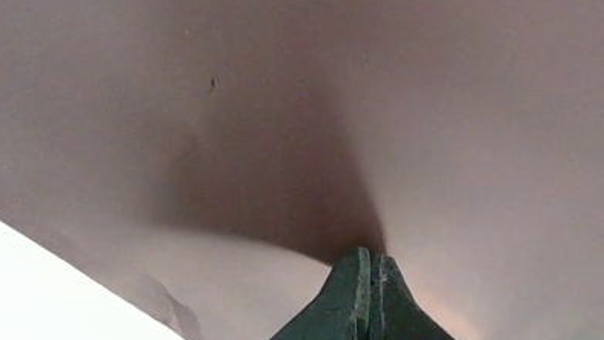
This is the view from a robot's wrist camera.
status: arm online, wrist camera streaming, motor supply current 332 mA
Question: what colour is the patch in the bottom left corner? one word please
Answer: white

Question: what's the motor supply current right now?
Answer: the motor supply current is 332 mA.

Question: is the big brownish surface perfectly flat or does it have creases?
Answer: it isn't perfectly flat, there are some creases and a shadowy dip in it.

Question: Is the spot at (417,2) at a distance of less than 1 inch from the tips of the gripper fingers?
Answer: no

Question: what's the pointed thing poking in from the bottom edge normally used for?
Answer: it looks like the gripper's tip, which is used for grasping and picking things up.

